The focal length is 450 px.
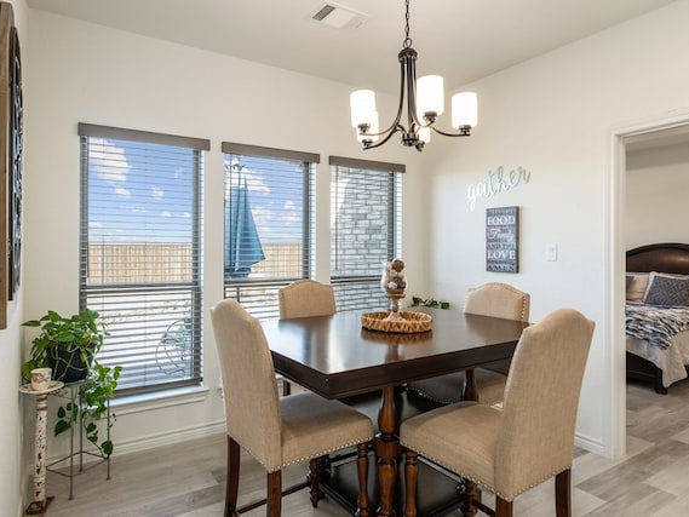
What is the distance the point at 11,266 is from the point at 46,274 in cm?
134

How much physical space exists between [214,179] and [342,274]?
1.32 m

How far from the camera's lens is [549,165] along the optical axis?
3.28 m

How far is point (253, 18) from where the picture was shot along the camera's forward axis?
2.71m

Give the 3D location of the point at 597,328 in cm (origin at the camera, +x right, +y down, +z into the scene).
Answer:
(164, 46, 298)

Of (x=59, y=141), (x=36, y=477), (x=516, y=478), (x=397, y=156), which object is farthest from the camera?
(x=397, y=156)

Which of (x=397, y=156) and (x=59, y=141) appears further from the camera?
(x=397, y=156)

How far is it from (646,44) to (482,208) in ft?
4.89

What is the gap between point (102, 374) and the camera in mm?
2463

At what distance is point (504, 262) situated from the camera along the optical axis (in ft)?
11.7

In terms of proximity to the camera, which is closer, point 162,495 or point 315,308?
point 162,495

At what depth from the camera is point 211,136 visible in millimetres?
3142

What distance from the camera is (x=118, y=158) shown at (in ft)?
9.36

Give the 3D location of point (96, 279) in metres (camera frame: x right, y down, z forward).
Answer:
(-1.57, 0.13, 2.79)

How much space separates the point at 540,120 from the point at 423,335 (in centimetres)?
211

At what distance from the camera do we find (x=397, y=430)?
74.7 inches

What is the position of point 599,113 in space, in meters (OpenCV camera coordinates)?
(1.65, -0.94, 2.97)

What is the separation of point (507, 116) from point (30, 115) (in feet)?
10.7

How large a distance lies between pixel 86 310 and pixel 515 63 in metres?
3.39

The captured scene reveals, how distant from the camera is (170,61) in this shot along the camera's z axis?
298 cm

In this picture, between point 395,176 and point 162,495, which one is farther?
point 395,176

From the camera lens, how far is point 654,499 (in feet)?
7.88

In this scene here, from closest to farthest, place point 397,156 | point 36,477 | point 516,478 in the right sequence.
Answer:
point 516,478
point 36,477
point 397,156
